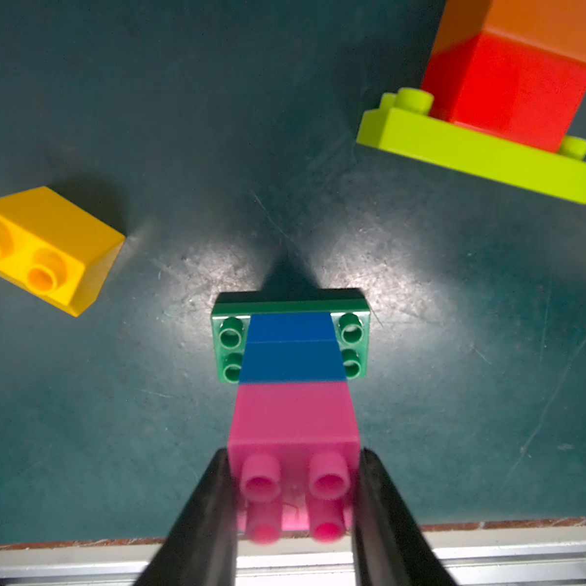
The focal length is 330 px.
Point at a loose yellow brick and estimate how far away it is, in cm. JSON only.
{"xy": [46, 243], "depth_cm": 8.8}
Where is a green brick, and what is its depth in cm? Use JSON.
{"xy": [290, 303], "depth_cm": 12.0}
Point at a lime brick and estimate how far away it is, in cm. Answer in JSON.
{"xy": [478, 152], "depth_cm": 7.6}
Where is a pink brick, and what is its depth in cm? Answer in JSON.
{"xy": [292, 415], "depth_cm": 8.3}
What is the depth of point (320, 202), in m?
0.107
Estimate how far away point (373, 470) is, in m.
0.080
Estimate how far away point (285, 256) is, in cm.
11.4
